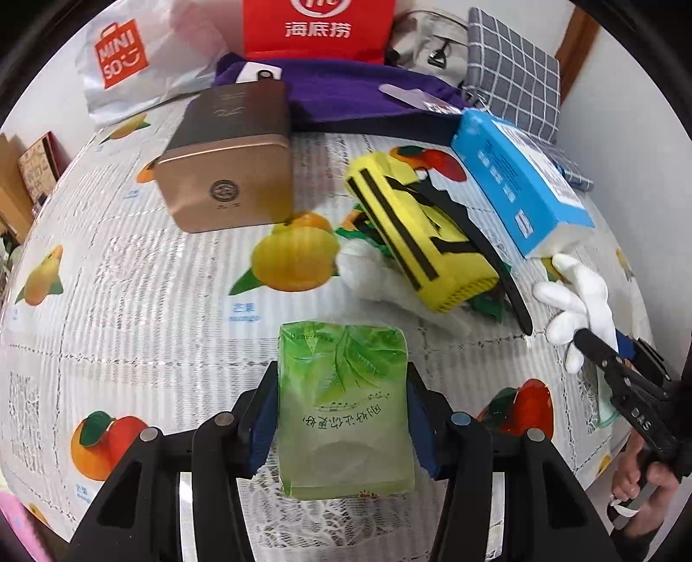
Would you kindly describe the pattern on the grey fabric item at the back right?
It has a grid of thin, light lines on a grey background.
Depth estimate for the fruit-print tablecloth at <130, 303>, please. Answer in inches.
Looks like 5.1 inches.
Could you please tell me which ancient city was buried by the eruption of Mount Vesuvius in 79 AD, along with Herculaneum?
Pompeii was buried by that eruption, along with Herculaneum.
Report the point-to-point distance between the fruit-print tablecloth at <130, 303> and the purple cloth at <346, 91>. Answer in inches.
Just about 14.0 inches.
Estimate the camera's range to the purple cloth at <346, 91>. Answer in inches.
The purple cloth at <346, 91> sits about 11.1 inches away.
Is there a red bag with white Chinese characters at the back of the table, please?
Yes, a red bag with white Chinese characters is at the back.
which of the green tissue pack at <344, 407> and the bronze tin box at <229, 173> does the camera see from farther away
The bronze tin box, by depth.
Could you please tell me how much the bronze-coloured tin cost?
Sorry, the photo can't show that.
